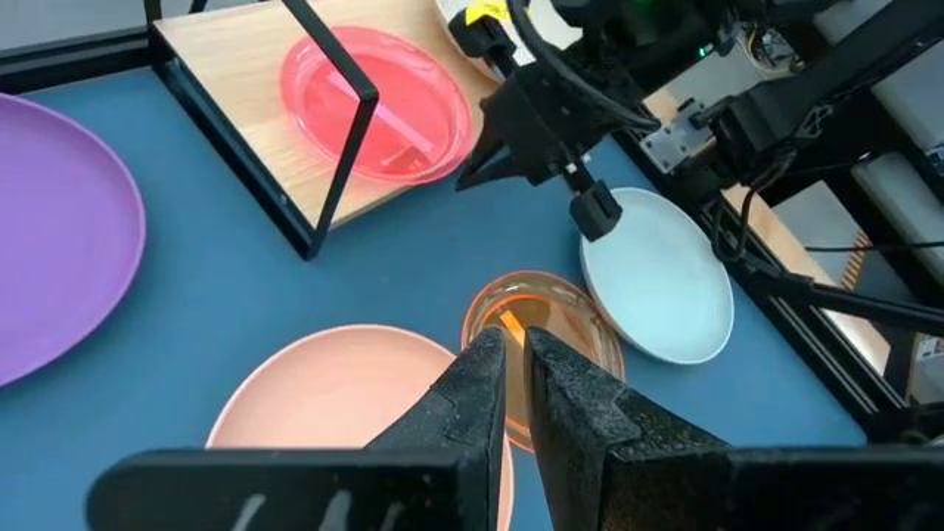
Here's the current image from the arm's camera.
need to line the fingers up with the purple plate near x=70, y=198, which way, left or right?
left
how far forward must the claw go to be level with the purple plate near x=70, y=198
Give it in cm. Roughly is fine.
about 20 centimeters
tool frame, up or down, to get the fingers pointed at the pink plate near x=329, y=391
down
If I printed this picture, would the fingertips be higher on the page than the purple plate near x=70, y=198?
no
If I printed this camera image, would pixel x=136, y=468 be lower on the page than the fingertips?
yes
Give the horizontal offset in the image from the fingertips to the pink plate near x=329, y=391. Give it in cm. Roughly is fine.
left by 11 centimeters
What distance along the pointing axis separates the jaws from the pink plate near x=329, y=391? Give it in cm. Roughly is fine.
about 18 centimeters
